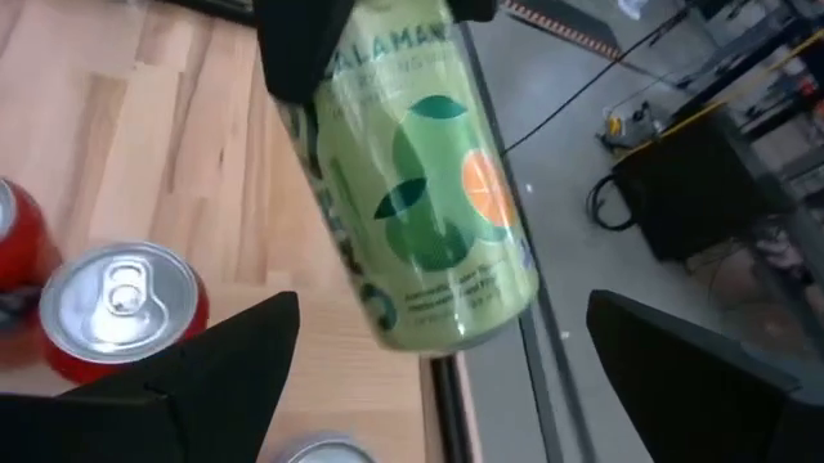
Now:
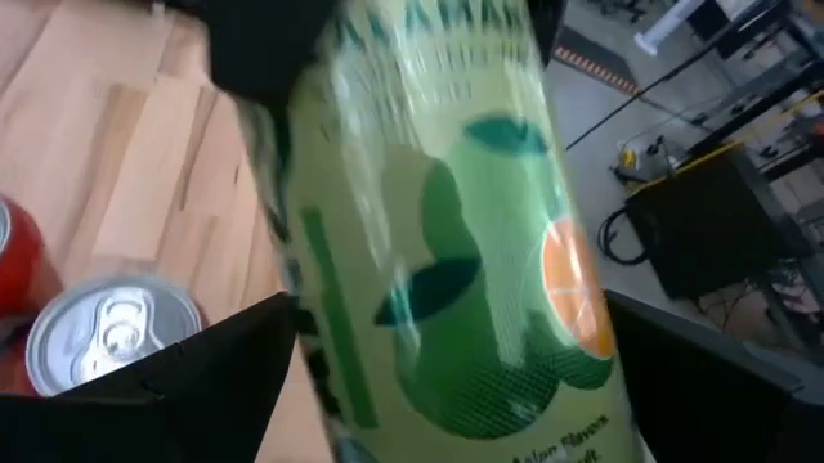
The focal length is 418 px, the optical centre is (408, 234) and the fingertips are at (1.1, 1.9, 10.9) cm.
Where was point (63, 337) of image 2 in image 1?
[73, 298]
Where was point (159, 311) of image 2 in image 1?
[157, 276]
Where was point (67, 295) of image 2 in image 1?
[72, 262]
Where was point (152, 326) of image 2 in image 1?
[152, 288]
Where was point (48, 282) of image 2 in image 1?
[50, 257]
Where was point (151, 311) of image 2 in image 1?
[150, 275]
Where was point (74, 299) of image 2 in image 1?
[79, 264]
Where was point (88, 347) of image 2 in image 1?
[95, 307]
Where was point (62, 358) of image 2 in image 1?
[74, 315]
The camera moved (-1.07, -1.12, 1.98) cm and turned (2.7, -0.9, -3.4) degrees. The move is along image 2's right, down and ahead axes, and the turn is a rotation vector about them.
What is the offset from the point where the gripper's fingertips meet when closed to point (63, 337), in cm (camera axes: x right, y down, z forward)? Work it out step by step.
Match in image 1: (73, 298)
Lens distortion: small
Without the rotation = (73, 298) rotated by (-2.7, 0.9, 3.4) degrees = (78, 298)
Parallax in y = 298 - 337 = -39 px
Pixels from centre = 298 - 234 = 64 px
Depth = (focal length * move down - pixels from centre * move ahead) / parallax = (418 * (-1.12) - 64 * 1.98) / (-39) = (-468.16 - 126.72) / (-39) = -594.88 / (-39) = 15.3 cm
Right of the camera ≈ -12.8 cm
Down from the camera ≈ 3.8 cm
Offset = (right, down, depth) - fingertips = (-12.8, 3.8, 15.3) - (1.1, 1.9, 10.9) = (-13.9, 1.9, 4.4) cm
Between the fingers? no
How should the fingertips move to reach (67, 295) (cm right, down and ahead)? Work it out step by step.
Match in image 1: (72, 262)
Lens distortion: small
Without the rotation = (72, 262) rotated by (-2.7, 0.9, 3.4) degrees = (80, 262)
Parallax in y = 262 - 295 = -33 px
Pixels from centre = 262 - 234 = 28 px
Depth = (focal length * move down - pixels from centre * move ahead) / parallax = (418 * (-1.12) - 28 * 1.98) / (-33) = (-468.16 - 55.44) / (-33) = -523.6 / (-33) = 15.9 cm
Right of the camera ≈ -13.2 cm
Down from the camera ≈ 2.3 cm
Offset = (right, down, depth) - fingertips = (-13.2, 2.3, 15.9) - (1.1, 1.9, 10.9) = (-14.3, 0.4, 5.0) cm
Between the fingers? no
